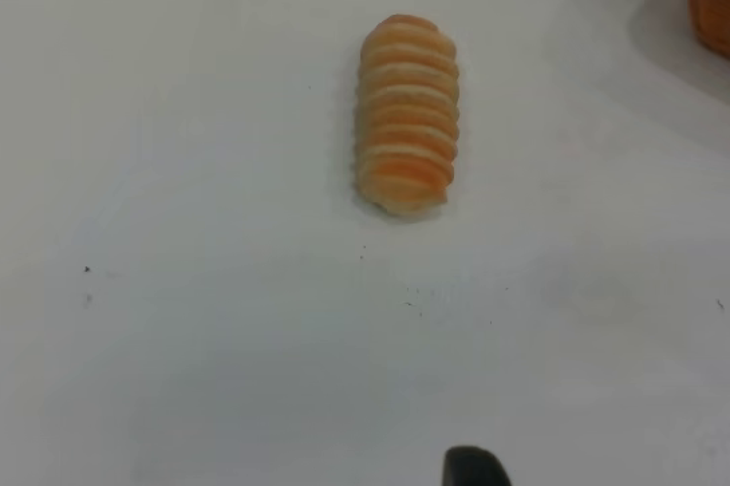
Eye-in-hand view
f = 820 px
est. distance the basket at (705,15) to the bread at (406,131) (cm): 23
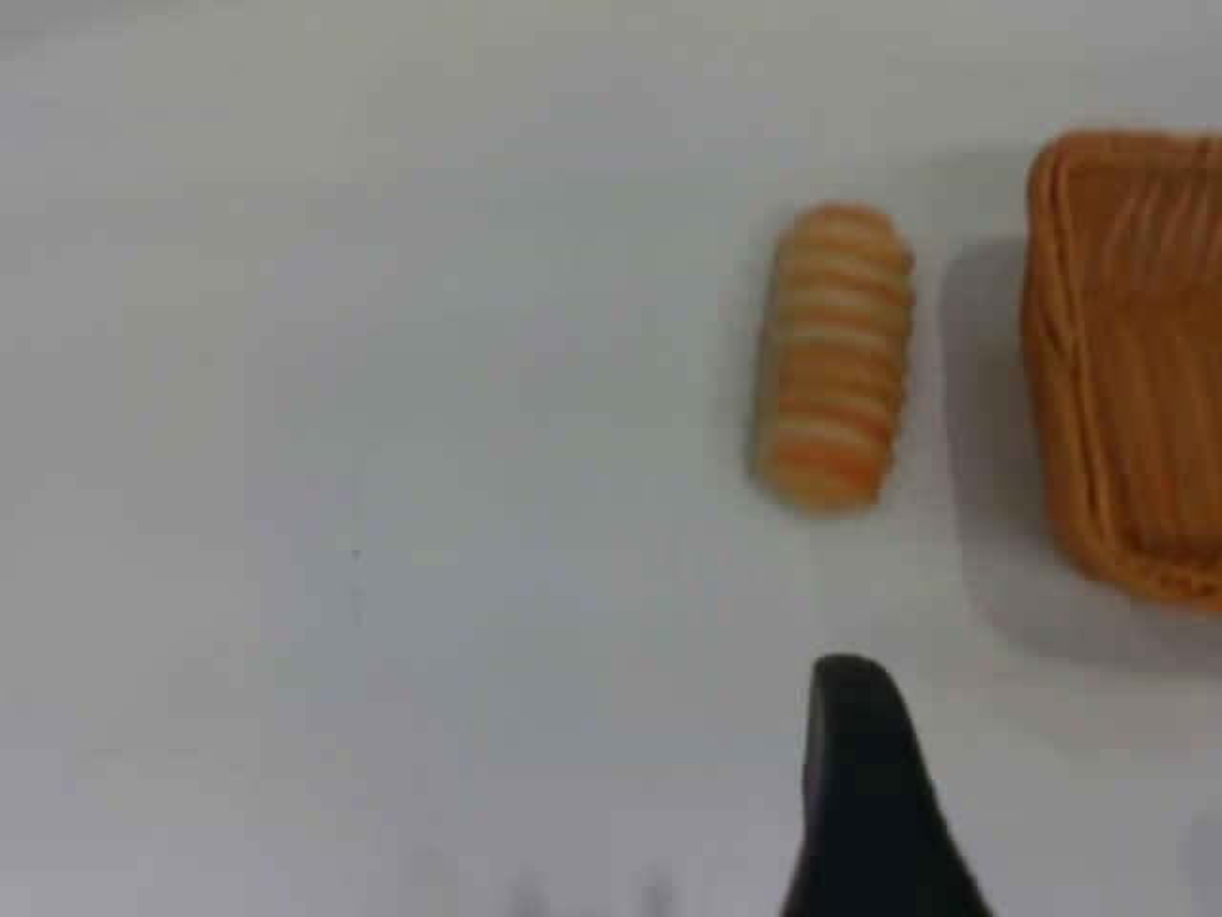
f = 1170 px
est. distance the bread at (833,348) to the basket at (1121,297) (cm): 15
